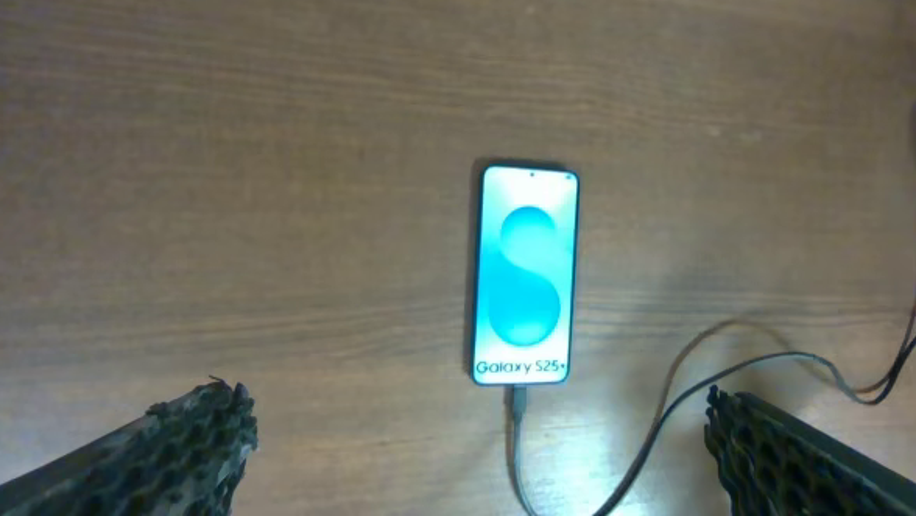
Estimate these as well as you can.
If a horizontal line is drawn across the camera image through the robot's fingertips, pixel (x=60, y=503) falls below it.
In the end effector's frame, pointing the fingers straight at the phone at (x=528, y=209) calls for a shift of 28 mm right and 73 mm down.
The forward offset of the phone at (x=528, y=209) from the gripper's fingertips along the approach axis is 269 mm.
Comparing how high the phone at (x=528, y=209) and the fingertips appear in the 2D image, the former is higher.
